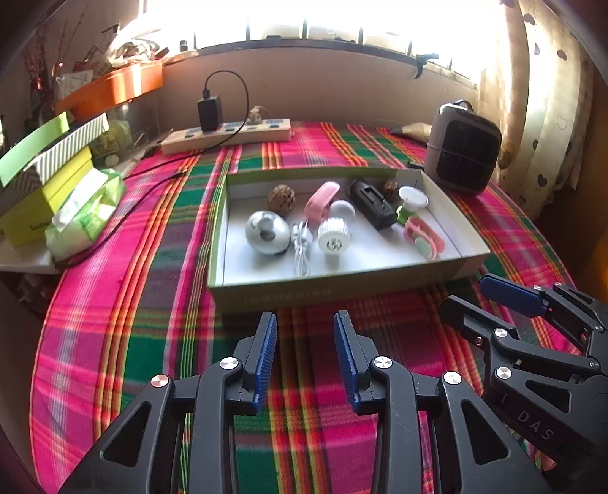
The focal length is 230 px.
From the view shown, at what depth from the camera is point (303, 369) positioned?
0.460ft

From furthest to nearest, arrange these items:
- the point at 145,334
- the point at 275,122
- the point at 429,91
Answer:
1. the point at 429,91
2. the point at 275,122
3. the point at 145,334

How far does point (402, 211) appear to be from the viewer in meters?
0.234

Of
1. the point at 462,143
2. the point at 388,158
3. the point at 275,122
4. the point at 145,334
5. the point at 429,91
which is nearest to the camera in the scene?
the point at 145,334

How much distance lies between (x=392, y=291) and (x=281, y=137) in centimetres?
33.8

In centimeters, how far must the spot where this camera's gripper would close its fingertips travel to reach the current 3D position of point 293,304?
3.4

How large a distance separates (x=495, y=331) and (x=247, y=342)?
118 mm

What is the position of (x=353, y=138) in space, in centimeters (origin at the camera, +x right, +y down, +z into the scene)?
(10.2, -24.5, 42.4)

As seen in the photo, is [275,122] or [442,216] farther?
[275,122]

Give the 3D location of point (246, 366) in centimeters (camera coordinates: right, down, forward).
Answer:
(-2.1, 3.9, 7.7)

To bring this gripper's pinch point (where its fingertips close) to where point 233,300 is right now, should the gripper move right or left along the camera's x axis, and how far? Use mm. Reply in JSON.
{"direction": "left", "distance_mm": 46}

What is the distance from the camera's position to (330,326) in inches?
6.34

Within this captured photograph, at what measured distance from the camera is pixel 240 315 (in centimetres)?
16.4

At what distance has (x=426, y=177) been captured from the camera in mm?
251

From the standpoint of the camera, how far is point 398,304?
174 millimetres

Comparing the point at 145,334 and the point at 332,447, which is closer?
the point at 332,447

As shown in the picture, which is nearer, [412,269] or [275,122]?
[412,269]

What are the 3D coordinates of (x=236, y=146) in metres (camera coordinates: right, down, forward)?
(-0.119, -0.198, 0.370)

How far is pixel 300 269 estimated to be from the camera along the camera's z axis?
0.629ft

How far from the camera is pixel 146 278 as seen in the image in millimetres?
180

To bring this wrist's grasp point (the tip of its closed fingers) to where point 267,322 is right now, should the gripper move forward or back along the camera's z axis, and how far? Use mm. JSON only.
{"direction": "back", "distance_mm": 24}

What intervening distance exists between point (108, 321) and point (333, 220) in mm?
220

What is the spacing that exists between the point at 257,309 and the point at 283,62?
0.574 m

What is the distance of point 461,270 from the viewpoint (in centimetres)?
17.6

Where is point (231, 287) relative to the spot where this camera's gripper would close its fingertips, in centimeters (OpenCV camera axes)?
(-4.4, -1.7, 0.7)

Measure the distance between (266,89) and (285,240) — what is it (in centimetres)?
49.3

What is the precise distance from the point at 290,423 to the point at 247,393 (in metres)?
0.073
